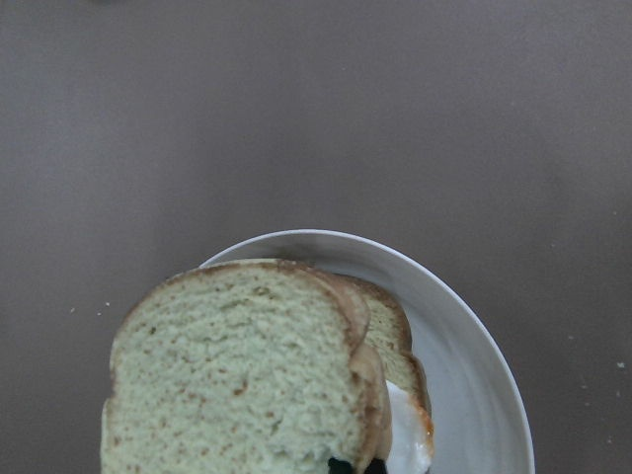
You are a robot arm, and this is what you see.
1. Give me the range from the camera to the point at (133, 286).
About 28.8 centimeters.
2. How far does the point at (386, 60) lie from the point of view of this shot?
About 25.2 centimeters.
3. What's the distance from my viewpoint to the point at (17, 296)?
About 31.9 centimeters.
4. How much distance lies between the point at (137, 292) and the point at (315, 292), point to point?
About 18.3 centimeters.
